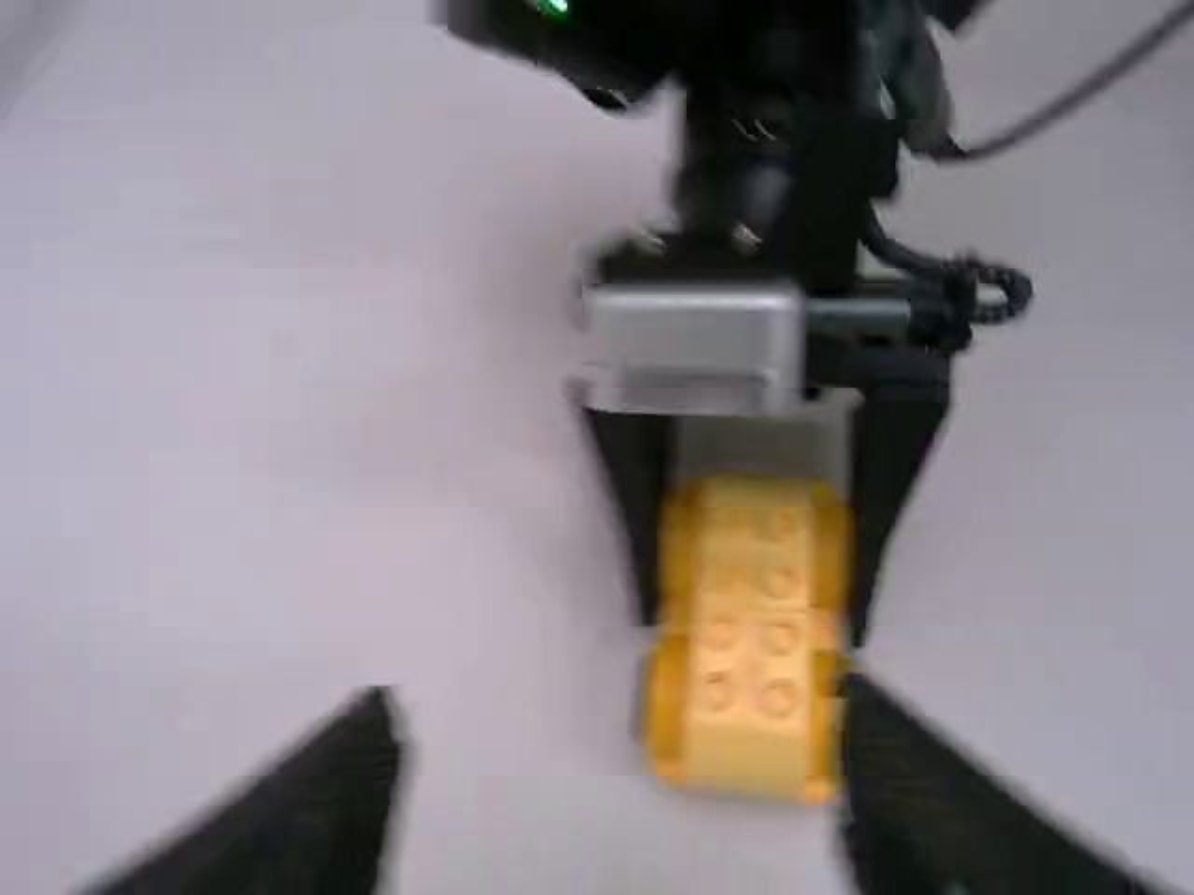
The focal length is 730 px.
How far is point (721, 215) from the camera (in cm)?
18.0
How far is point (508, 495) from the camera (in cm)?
27.5
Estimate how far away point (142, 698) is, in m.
0.256
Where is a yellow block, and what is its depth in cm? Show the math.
Position in the image: (743, 713)
Opposite edges: (740, 794), (753, 479)
Size in the image = sqrt((753 - 740)**2 + (794 - 479)**2) = 315 px
True size ~ 9.0 cm
Distance from the camera = focal length * true size / size in the image = 730 * 9.0 / 315 = 20.9 cm
